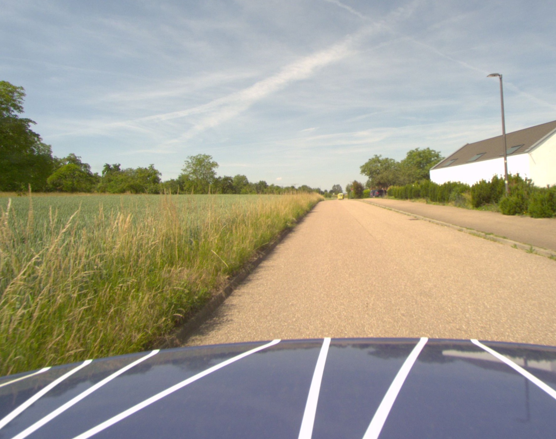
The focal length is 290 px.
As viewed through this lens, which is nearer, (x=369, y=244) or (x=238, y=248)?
(x=238, y=248)

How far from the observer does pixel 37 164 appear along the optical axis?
39.7 m

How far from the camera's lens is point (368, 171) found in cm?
4604

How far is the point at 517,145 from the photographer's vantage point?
19605mm

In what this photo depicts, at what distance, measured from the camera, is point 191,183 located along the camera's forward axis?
7987cm

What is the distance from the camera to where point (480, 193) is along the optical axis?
12936 mm

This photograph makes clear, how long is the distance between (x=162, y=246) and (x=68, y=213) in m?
8.91

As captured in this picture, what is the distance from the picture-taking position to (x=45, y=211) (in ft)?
38.6

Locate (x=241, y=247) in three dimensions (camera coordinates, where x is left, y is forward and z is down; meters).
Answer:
(0.70, 6.44, 0.57)

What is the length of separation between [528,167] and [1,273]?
2486 centimetres

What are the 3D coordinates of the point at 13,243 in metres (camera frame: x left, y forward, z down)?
(4.22, 5.60, 0.34)

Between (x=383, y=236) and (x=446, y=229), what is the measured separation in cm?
252

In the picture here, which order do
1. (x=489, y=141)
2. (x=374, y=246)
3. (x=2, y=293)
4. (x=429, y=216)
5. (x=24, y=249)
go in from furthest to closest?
(x=489, y=141), (x=429, y=216), (x=374, y=246), (x=24, y=249), (x=2, y=293)

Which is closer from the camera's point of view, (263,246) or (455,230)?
(263,246)

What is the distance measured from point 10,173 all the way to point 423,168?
54983mm

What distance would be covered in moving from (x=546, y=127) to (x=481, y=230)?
19451 millimetres

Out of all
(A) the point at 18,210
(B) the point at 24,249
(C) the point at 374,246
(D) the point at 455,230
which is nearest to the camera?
(B) the point at 24,249

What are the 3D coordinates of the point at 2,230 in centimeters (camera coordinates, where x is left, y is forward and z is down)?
(599, 766, 17)

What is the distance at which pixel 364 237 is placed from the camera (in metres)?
9.67

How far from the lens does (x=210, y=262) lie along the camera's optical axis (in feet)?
17.3

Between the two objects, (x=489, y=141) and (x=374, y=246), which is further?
(x=489, y=141)

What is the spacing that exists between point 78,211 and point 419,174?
156 feet

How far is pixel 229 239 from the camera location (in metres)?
7.17
